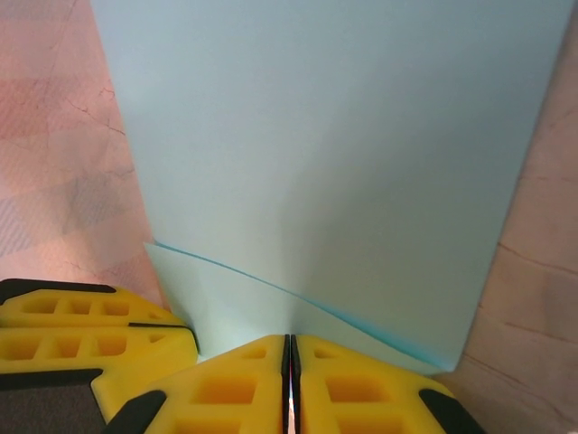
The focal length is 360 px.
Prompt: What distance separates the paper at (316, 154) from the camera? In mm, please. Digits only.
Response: 69

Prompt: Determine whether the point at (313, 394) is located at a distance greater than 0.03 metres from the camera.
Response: yes

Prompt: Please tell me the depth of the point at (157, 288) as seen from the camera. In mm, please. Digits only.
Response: 140

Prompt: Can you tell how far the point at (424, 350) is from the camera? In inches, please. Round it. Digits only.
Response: 3

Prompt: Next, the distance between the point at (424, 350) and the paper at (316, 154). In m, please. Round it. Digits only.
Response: 0.04

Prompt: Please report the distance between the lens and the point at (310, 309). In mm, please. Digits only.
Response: 85

